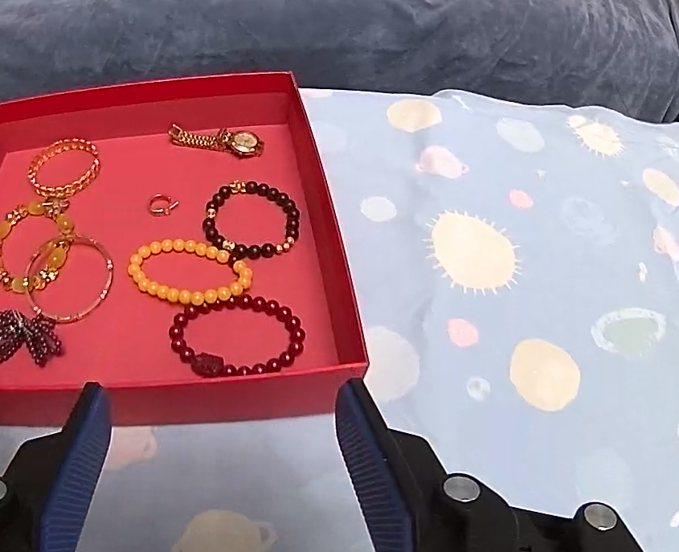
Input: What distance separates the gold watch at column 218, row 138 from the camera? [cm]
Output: 34.1
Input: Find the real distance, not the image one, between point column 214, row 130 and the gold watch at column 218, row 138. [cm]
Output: 2.3
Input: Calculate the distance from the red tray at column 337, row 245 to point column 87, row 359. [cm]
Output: 14.3
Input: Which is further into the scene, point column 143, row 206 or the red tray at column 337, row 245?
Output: point column 143, row 206
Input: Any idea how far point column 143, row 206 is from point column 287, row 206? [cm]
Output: 9.5
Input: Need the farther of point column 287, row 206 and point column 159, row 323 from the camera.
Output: point column 287, row 206
